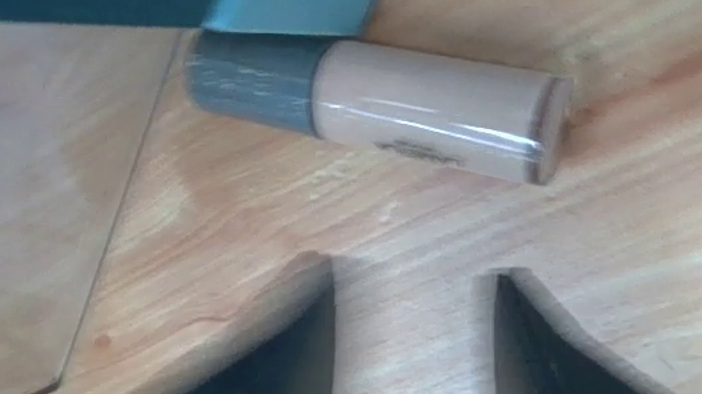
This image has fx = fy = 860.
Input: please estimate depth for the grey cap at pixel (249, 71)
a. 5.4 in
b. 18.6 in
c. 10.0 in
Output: c
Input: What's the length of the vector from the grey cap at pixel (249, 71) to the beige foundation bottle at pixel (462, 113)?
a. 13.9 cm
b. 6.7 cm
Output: b
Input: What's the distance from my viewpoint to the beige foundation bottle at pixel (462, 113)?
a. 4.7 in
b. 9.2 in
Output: b
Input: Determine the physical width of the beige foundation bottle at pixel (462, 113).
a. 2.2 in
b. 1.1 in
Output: b
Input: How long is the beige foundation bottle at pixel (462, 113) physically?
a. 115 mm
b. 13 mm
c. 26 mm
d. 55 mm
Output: a
